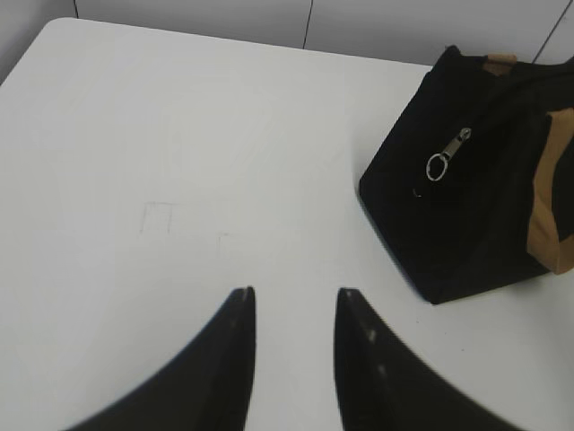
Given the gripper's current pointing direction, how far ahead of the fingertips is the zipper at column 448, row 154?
Something like 10.3in.
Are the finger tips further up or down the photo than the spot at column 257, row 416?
In the photo, the finger tips appear further up.
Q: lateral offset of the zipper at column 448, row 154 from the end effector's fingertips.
For the zipper at column 448, row 154: 5.1in right.
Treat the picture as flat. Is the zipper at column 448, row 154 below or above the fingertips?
The zipper at column 448, row 154 appears above the fingertips in the picture.
